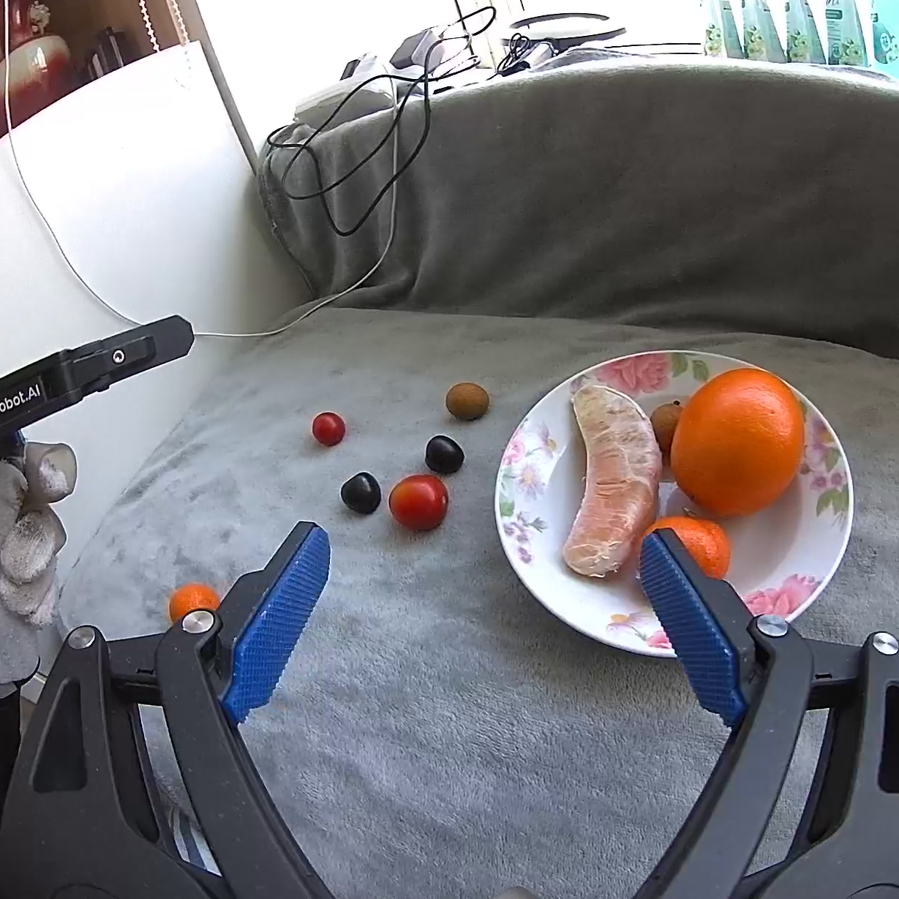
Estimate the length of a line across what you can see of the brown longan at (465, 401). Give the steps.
Actual size ≈ 3.0 cm
Edge pixels: (445, 401), (489, 401)
Size in the image = 489 - 445 = 44 px
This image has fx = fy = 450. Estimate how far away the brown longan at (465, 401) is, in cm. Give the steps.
Distance = focal length * actual size / size in the image = 450 * 3.0 / 44 = 30.7 cm
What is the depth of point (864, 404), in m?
0.213
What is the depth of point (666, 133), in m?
0.243
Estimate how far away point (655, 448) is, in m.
0.212
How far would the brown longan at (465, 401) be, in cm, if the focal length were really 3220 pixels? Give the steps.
Distance = focal length * actual size / size in the image = 3220 * 3.0 / 44 = 219.5 cm
